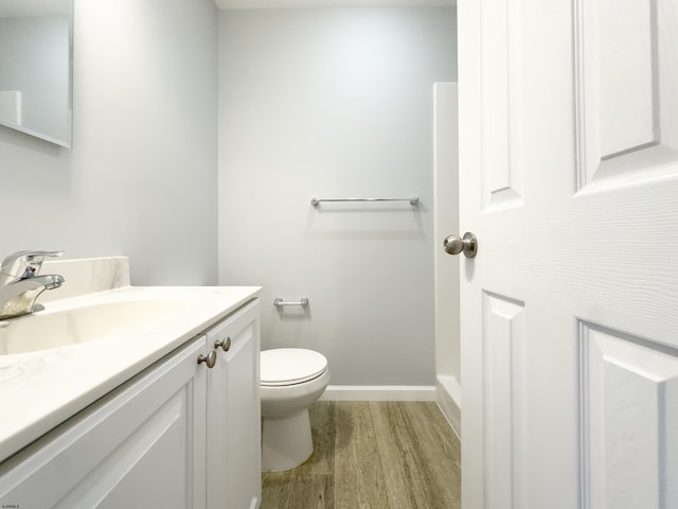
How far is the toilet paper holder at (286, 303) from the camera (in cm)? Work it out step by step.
Opposite edges: (273, 302), (308, 302)
True span ≈ 20.9 cm
Apparent span = 308 − 273 = 35 px
Focal length ≈ 300 px
Distance = focal length × true span / apparent span = 300 × 20.9 / 35 = 179.1 cm
